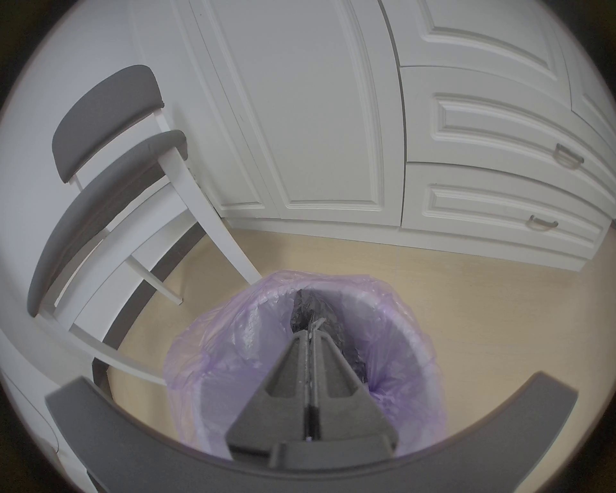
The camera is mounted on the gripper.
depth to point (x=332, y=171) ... 39 cm
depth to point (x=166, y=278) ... 71 cm
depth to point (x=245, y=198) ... 61 cm
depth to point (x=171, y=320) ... 50 cm
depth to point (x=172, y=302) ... 57 cm
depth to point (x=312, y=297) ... 16 cm
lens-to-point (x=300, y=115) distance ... 31 cm
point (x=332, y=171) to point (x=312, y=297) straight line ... 33 cm
